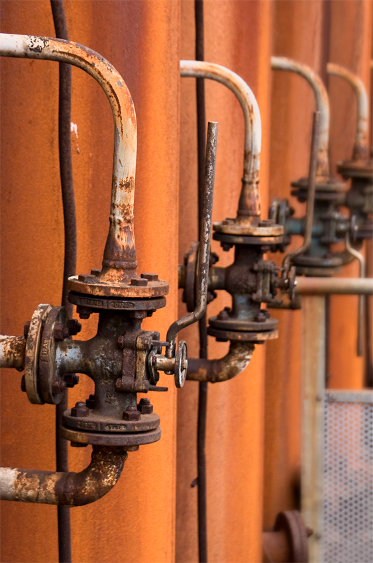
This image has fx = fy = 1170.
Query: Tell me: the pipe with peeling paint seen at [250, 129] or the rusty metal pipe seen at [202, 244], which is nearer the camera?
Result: The rusty metal pipe.
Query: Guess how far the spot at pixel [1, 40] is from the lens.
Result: 2.01m.
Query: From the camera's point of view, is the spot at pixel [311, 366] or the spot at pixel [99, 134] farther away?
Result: The spot at pixel [311, 366].
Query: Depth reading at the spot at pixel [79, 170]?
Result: 2.33m.
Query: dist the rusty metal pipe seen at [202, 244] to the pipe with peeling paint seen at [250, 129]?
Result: 0.47m.
